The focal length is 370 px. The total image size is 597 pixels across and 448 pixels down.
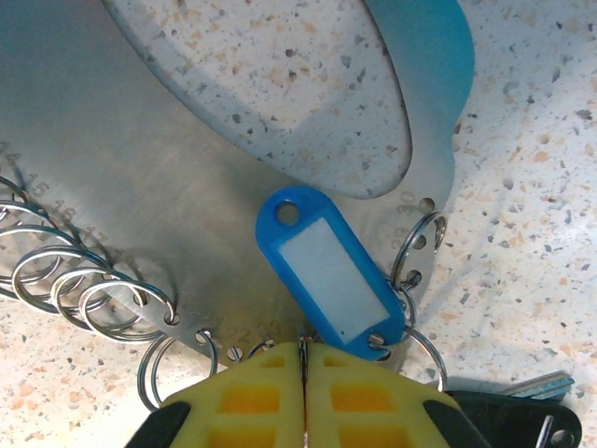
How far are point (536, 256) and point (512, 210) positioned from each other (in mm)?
15

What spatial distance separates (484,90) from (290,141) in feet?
0.172

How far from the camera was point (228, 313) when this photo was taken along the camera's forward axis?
0.101m

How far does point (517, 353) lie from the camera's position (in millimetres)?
105

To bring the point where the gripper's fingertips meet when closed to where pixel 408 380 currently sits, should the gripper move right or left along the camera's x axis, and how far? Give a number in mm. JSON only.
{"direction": "right", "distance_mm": 20}

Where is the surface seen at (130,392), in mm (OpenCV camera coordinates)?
(-48, 47, 103)

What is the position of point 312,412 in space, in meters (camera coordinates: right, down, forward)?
(0.002, 0.031, 0.061)

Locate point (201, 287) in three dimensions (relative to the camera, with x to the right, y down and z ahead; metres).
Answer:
(-0.027, 0.016, 0.099)

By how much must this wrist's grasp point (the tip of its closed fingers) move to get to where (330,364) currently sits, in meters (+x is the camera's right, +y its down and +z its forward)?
(0.005, -0.004, -0.012)

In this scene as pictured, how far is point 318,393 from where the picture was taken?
0.067 m

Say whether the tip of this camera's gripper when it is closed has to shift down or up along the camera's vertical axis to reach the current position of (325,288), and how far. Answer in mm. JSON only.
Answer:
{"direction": "up", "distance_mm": 19}

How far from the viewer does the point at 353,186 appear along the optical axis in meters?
0.097

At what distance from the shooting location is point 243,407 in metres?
0.073

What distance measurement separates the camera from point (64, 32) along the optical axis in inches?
3.49

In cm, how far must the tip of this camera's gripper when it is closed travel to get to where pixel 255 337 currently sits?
1.7

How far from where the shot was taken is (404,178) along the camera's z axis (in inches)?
3.82

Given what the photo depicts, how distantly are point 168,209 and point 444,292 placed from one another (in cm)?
7.9

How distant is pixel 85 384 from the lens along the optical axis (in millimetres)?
102

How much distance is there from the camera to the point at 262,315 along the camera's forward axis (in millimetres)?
101

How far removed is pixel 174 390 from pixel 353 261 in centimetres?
6.3

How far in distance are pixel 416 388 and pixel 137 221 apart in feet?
0.254

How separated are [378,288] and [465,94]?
0.055 m
